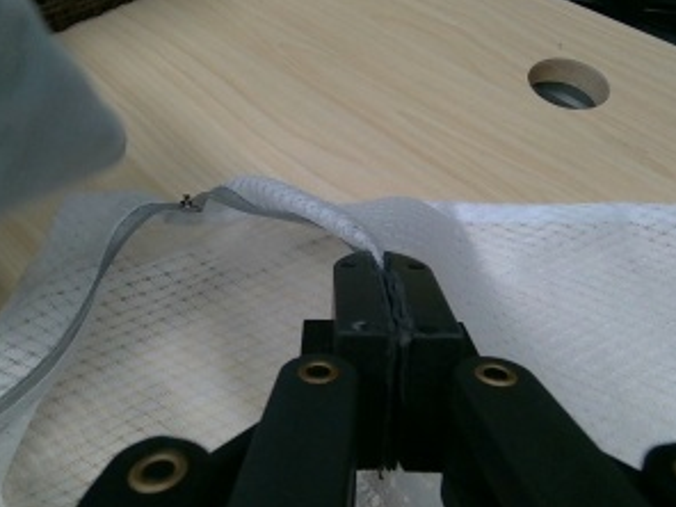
Question: Distance from the spot at (179, 51) to the spot at (521, 58)? [centimeters] Roughly is fine. Spell it out.
Answer: twenty-three centimetres

Question: At what distance from the camera does the bag at (645, 279) appear? [centimeters] Roughly is fine. Spell it out.
Answer: twenty-three centimetres

Question: What is the distance between the bag at (645, 279) and the spot at (145, 39), measured point to point? [centimeters] Roughly is fine. Spell it out.
Answer: thirty-three centimetres

Question: For this image, determine the depth of the spot at (277, 46). [centimeters] Roughly is fine. Spell it out.
Answer: thirty-three centimetres

Question: The spot at (549, 94) or the spot at (606, 183): which one is nearer the camera?
Answer: the spot at (606, 183)

Question: Say the depth of the spot at (145, 39). [centimeters] Roughly is fine. Spell it out.
Answer: thirty-three centimetres

Question: Is the distance from the camera to the spot at (124, 190) greater than the distance to the spot at (521, 58)? True or false?
Answer: false

